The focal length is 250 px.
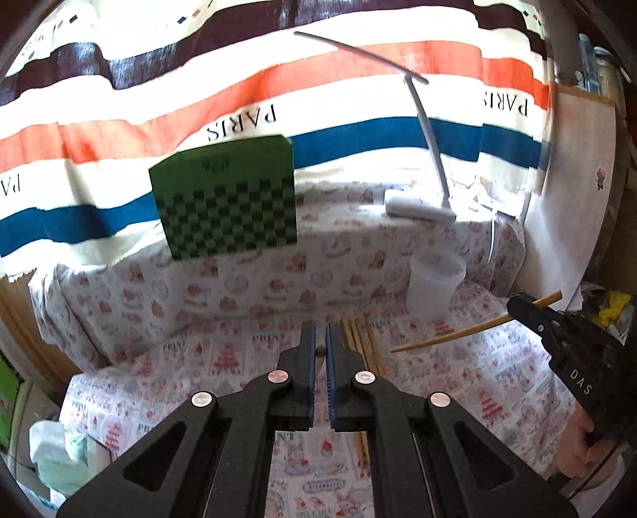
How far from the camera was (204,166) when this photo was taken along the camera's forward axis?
0.234 meters

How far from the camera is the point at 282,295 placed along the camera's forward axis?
0.391m

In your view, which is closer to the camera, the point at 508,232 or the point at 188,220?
the point at 188,220

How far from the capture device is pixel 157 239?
1.077ft

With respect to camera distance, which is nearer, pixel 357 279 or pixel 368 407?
pixel 368 407

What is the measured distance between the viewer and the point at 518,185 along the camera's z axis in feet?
1.011

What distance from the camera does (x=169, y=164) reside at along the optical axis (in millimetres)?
221

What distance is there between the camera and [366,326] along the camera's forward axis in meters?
0.386

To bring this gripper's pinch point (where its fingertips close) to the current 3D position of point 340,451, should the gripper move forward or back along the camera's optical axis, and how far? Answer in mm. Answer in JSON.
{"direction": "forward", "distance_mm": 85}

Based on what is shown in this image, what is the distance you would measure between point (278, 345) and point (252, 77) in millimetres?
418

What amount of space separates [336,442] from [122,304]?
40.1cm

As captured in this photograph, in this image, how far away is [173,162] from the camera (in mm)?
221

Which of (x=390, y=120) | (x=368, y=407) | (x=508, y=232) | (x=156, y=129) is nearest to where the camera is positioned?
(x=368, y=407)

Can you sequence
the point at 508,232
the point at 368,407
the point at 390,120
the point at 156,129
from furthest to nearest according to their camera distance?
the point at 508,232, the point at 390,120, the point at 156,129, the point at 368,407

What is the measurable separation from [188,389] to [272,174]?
30.3 cm

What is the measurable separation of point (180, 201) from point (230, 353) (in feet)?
0.748

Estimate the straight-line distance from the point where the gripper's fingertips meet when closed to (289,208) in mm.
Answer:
193

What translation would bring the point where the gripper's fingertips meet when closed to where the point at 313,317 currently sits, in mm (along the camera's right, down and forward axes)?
(-5, 51, 274)

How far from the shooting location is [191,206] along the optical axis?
0.256m

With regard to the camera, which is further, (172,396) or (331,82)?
(331,82)

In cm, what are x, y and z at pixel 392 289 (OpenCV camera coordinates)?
(14.0, 4.3, 43.9)

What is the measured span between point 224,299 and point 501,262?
622 millimetres

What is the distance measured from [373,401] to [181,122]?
37.0 cm

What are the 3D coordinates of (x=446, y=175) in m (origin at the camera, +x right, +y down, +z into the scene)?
(0.224, -0.156, 0.360)

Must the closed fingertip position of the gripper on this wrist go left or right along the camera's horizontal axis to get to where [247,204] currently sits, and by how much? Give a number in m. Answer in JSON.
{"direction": "left", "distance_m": 0.081}

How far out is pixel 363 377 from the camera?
7.5 cm

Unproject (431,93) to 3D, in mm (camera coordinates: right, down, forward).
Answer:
(184, -277, 288)
